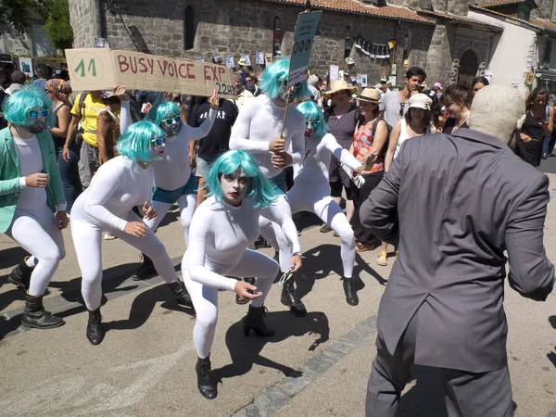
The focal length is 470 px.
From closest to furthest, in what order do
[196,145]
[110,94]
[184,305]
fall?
1. [184,305]
2. [110,94]
3. [196,145]

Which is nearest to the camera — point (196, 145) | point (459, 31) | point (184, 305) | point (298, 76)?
point (298, 76)

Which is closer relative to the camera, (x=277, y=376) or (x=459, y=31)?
(x=277, y=376)

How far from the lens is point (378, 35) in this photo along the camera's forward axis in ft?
88.7

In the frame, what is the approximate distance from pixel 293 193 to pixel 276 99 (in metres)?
0.95

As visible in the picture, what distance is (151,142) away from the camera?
3.56 metres

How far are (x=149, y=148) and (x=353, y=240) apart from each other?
1.98 metres

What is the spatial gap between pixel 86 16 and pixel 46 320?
60.8ft

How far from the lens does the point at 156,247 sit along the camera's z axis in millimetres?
3844

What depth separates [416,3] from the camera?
98.5 ft

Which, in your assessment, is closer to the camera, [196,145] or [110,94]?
[110,94]

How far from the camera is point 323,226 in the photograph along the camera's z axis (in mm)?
6648

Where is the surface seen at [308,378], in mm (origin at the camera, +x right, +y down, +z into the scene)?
(199, 1123, 3131)

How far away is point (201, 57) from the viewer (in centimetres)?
1877

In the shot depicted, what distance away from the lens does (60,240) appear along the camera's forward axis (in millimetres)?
3990

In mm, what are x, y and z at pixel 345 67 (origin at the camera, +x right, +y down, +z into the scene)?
(3670, -7721, 25906)

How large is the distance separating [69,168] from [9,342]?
333 centimetres

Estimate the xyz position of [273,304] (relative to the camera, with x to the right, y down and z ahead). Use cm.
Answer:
(-4, 86, 426)

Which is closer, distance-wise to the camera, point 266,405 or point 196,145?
point 266,405

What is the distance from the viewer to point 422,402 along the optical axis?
2928mm

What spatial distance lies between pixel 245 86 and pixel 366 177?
622 centimetres

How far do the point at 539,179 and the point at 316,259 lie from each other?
393 centimetres

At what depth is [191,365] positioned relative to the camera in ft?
10.7
